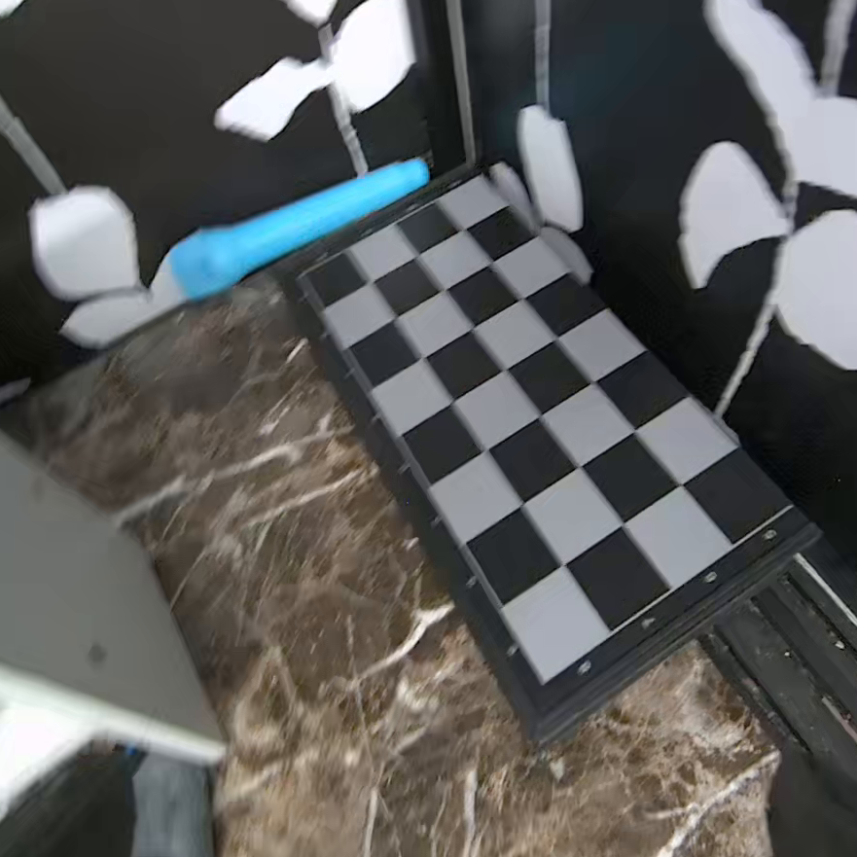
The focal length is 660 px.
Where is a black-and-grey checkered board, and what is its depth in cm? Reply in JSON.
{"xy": [596, 492], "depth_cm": 37.1}
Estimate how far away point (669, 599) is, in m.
0.338
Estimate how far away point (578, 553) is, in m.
0.356
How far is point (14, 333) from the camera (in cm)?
52.1
